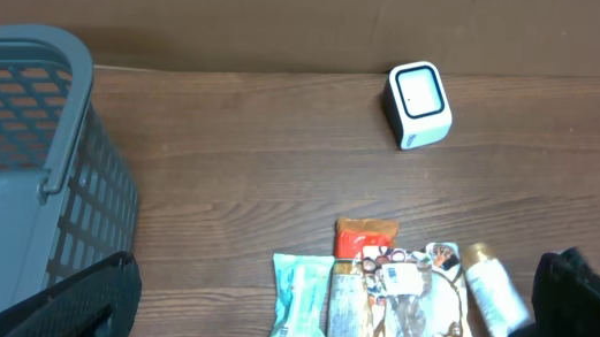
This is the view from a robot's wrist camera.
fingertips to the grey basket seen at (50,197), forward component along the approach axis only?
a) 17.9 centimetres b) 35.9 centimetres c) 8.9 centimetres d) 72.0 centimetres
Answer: a
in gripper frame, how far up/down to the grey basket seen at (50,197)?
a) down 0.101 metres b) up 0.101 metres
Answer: a
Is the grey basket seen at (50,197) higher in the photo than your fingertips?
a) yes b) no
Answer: a
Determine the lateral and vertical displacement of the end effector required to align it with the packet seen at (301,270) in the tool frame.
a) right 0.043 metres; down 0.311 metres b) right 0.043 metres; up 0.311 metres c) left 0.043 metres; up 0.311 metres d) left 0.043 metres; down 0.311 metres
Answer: d
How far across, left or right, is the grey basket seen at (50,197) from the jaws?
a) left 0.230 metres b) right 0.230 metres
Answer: a
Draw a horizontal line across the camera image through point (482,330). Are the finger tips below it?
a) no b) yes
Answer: a
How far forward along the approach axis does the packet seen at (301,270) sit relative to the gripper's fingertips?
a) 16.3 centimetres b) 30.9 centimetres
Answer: b
